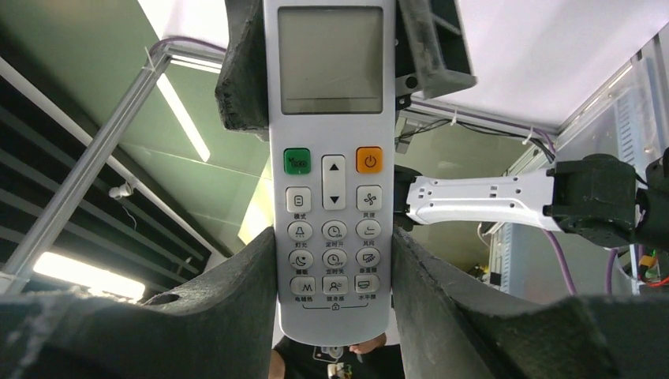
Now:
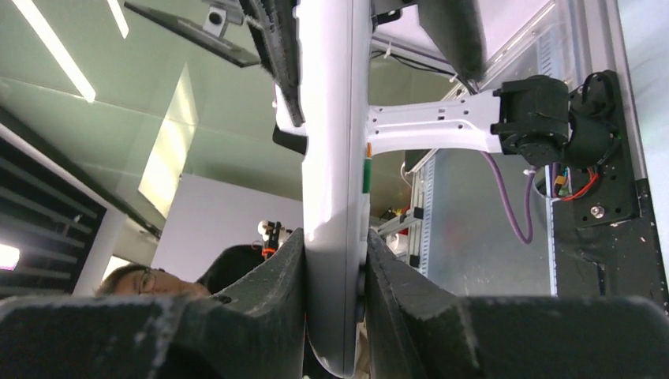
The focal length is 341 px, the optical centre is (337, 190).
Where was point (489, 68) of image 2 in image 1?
[566, 129]
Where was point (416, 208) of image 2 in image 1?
[493, 274]
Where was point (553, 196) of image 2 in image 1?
[638, 278]
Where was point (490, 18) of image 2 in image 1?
[559, 83]
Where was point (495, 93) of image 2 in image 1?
[548, 173]
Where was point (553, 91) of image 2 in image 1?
[612, 175]
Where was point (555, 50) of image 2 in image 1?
[634, 114]
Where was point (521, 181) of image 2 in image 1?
[604, 257]
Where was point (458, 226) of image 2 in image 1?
[537, 298]
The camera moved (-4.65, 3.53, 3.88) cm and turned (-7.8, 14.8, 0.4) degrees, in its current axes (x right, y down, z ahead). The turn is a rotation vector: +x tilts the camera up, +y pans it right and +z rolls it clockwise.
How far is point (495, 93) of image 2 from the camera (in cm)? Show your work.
Same point in image 1: (548, 173)
Lens distortion: small
Corrected for the turn = (548, 173) rotated by (7.8, -14.8, -0.4) degrees = (443, 129)
Parallax in x = 443 - 495 = -52 px
Pixels from centre = 443 - 337 = 106 px
Depth = (focal length * move right - pixels from centre * move ahead) / parallax = (341 * (-4.65) - 106 * 3.88) / (-52) = (-1585.65 - 411.28) / (-52) = -1996.93 / (-52) = 38.4 cm
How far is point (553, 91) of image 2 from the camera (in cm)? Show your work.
Same point in image 1: (612, 175)
Lens distortion: small
Corrected for the turn = (612, 175) rotated by (7.8, -14.8, -0.4) degrees = (492, 132)
Parallax in x = 492 - 553 = -61 px
Pixels from centre = 492 - 337 = 155 px
Depth = (focal length * move right - pixels from centre * move ahead) / parallax = (341 * (-4.65) - 155 * 3.88) / (-61) = (-1585.65 - 601.4) / (-61) = -2187.05 / (-61) = 35.9 cm
